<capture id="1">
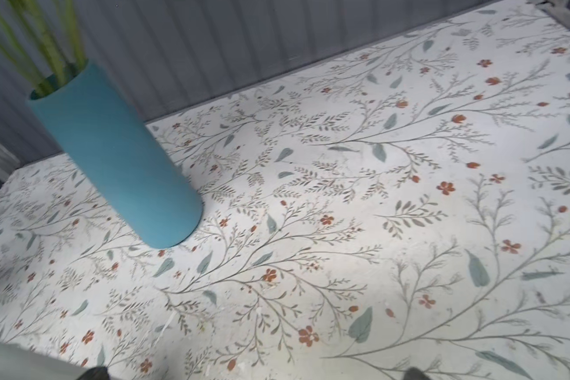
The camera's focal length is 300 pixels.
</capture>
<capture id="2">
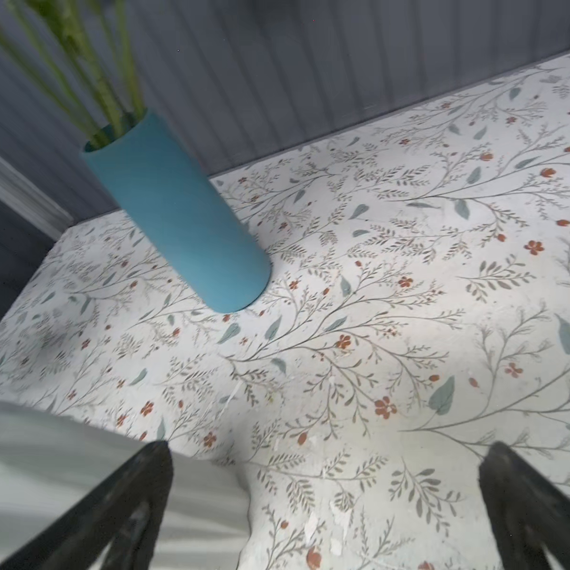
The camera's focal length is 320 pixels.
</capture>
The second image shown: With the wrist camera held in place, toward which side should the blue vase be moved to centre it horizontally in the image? right
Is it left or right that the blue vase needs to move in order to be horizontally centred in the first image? right
